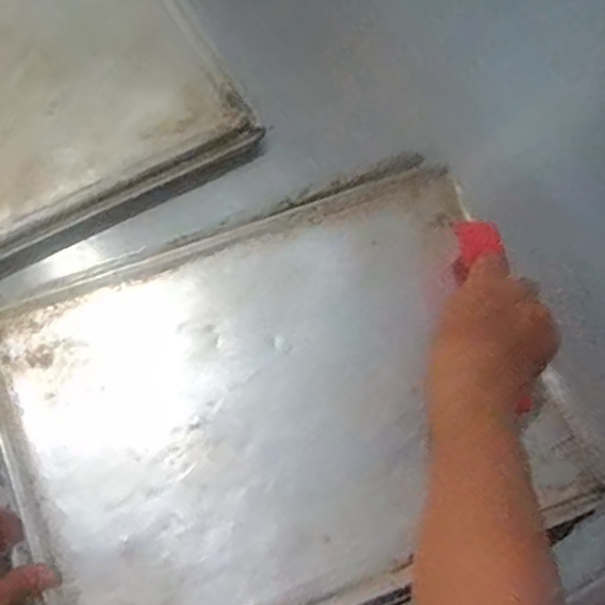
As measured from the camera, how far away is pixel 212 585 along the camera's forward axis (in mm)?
521

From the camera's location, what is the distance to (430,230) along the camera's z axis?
0.637m

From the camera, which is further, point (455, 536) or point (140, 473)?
point (140, 473)

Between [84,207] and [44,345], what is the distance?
13.8 cm

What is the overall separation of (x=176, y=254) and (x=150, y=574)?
0.273 metres

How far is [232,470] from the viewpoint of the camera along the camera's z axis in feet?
1.830

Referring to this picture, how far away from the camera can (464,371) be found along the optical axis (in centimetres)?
49.0

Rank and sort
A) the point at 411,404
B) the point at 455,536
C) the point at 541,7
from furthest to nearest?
the point at 541,7
the point at 411,404
the point at 455,536

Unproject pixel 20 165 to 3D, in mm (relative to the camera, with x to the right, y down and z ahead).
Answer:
(-260, -126, 634)

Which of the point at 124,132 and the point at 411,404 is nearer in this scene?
the point at 411,404

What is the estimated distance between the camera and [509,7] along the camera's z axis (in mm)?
942

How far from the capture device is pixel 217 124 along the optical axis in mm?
662

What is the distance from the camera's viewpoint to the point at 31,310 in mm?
580

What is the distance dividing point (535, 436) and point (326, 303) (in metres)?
0.209

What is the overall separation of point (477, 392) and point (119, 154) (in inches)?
15.33

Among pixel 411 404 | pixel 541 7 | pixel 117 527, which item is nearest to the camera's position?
pixel 117 527

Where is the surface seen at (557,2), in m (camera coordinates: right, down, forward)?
(0.314, -0.369, 0.912)

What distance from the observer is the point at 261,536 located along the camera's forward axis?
0.539 m

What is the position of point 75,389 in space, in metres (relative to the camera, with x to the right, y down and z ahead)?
(-0.191, 0.073, 0.567)

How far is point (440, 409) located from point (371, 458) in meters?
0.109

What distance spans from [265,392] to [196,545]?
0.137 m

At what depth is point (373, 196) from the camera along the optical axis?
64.6 centimetres
